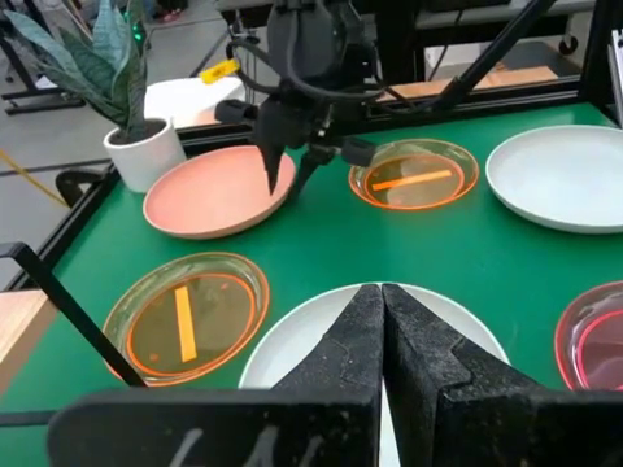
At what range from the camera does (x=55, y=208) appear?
232.5cm

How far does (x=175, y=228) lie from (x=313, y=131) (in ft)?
0.692

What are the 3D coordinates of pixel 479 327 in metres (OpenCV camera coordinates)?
(0.127, 0.071, 0.308)

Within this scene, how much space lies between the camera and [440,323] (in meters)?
0.081

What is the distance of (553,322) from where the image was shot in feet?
1.080

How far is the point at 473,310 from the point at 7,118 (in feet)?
14.007

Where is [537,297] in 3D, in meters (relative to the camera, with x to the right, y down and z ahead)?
(0.198, 0.056, 0.351)

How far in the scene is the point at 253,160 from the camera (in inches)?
23.85

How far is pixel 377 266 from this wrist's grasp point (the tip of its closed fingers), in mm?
314

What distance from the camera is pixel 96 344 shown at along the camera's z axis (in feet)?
0.906

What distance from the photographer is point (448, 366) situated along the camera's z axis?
63 millimetres

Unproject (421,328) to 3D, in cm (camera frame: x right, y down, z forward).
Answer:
(2.1, 1.8, 7.8)

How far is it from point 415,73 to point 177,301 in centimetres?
77.2

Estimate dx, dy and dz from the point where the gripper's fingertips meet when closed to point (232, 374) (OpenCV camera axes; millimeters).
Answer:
(-83, 98, 247)

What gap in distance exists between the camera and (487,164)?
47.3cm

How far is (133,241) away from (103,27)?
10.87 inches

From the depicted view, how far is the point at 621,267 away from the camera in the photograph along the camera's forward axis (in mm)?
355

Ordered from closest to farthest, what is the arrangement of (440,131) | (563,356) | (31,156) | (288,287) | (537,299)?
(563,356)
(537,299)
(288,287)
(440,131)
(31,156)

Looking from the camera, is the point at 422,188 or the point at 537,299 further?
the point at 422,188

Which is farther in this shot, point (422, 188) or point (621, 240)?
point (422, 188)

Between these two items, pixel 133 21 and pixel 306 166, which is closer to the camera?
pixel 306 166

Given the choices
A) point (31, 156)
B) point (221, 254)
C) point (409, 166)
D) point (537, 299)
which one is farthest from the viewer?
point (31, 156)

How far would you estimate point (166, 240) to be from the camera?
1.713ft

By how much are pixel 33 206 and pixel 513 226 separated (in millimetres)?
2605

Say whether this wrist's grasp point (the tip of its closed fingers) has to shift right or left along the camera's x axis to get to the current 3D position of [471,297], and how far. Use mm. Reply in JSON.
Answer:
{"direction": "right", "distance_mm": 125}

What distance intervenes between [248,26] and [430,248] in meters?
0.805

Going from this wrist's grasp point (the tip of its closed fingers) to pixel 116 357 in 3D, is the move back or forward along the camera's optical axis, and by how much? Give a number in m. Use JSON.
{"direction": "forward", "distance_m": 0.185}
